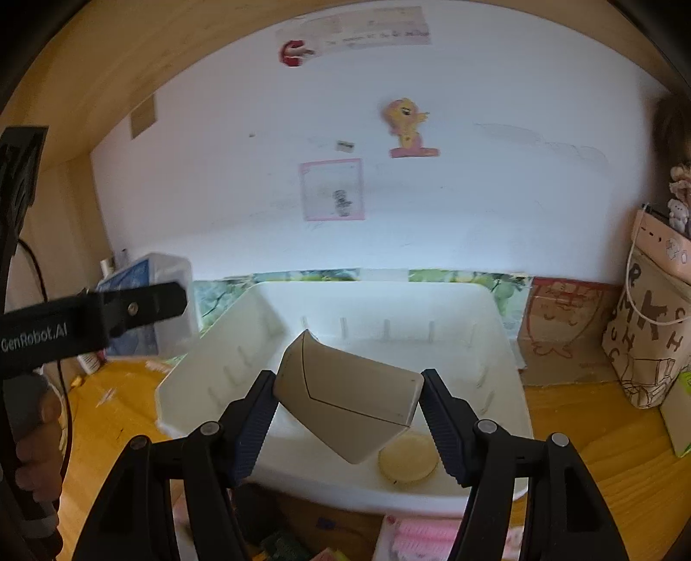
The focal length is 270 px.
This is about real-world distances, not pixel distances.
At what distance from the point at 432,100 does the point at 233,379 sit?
39.5 cm

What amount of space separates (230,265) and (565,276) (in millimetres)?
467

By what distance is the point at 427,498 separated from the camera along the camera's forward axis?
0.370 feet

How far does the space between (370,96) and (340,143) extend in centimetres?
6.5

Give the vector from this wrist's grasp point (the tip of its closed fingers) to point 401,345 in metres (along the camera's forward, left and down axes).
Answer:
(0.219, -0.068, 0.018)

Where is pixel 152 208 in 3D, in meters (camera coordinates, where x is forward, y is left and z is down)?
(0.347, 0.343, -0.168)

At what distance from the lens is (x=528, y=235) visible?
0.25m

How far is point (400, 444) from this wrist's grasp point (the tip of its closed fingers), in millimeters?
129

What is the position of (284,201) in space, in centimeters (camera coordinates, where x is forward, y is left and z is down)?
(30.0, 7.9, -12.6)

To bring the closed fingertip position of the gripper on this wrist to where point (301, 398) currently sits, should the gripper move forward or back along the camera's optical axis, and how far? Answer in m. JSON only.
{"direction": "back", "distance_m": 0.027}

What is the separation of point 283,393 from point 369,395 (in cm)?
3.5

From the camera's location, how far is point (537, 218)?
9.26 inches

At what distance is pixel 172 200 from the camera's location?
330 mm

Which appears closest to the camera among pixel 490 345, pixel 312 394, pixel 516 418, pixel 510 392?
pixel 312 394

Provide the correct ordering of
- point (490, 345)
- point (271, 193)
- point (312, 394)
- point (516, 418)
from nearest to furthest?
point (312, 394) < point (516, 418) < point (490, 345) < point (271, 193)

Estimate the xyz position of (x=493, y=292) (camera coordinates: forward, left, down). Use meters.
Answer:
(0.294, -0.176, -0.015)

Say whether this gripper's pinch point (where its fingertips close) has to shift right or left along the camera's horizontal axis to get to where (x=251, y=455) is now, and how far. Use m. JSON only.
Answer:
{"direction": "left", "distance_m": 0.033}

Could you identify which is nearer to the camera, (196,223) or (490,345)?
(490,345)

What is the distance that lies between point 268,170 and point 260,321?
210 mm

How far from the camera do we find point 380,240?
300 millimetres

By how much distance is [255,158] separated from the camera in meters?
0.28

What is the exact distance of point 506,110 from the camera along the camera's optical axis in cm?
18.3

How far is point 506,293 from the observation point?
11.37 inches

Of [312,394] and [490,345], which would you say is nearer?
[312,394]

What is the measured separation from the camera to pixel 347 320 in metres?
0.36

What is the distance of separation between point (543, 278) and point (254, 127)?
398 millimetres

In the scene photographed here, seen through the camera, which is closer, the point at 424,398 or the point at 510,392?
the point at 424,398
